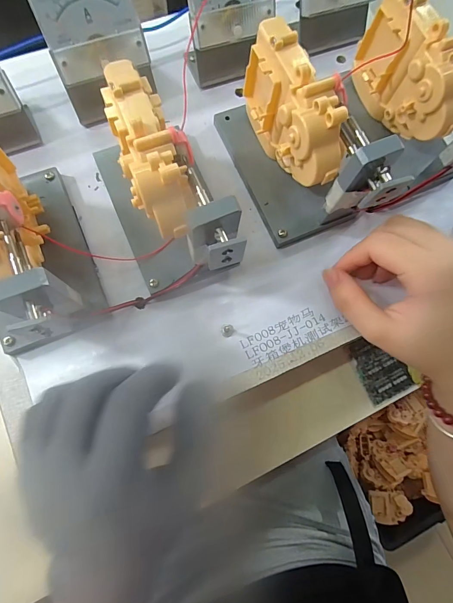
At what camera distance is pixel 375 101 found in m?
0.270

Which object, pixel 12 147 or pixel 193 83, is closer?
pixel 12 147

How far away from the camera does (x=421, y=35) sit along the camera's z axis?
0.709 feet

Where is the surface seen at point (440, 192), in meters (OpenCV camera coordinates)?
(0.175, -0.089, 0.280)

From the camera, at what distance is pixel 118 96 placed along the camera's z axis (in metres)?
0.189

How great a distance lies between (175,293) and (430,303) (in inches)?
6.39

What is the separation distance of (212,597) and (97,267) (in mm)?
341

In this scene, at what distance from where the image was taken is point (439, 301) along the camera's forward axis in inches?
7.83

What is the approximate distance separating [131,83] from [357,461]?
0.922 metres

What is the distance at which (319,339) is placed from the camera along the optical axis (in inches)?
9.62

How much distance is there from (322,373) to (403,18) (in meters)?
0.264

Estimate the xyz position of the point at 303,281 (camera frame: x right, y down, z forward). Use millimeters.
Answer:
(57, -15, 252)

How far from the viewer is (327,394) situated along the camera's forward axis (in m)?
0.304

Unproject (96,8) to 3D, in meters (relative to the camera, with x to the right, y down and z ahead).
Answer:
(-0.086, -0.193, 0.226)

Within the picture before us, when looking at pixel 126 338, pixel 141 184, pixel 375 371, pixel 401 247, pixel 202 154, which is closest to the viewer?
pixel 141 184

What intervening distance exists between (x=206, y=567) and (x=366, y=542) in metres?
0.172

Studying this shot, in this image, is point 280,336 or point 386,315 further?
point 280,336

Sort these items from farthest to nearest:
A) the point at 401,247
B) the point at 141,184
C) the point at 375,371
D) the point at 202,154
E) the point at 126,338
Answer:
the point at 375,371, the point at 202,154, the point at 126,338, the point at 401,247, the point at 141,184

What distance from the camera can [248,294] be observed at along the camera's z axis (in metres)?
0.247

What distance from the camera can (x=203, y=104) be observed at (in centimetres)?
28.5

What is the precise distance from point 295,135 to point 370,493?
2.928 ft

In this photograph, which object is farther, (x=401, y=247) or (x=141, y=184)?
(x=401, y=247)

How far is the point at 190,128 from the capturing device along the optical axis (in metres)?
0.278
